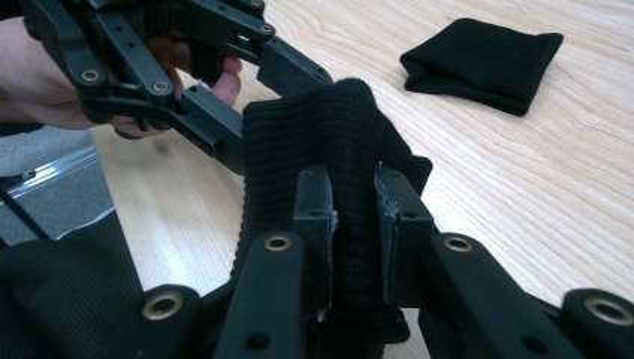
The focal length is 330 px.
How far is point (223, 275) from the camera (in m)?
0.190
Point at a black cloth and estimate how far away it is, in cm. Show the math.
Location: (480, 63)
Edges: (417, 46), (541, 75)
Span in the image = sqrt((541 - 417)**2 + (75 - 46)**2) = 127 px
Actual span ~ 9.2 cm
Depth = focal length * actual span / span in the image = 330 * 9.2 / 127 = 23.9 cm
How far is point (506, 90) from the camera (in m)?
0.236
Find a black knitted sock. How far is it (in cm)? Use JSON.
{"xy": [298, 136], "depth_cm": 10.4}
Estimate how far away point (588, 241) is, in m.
0.181
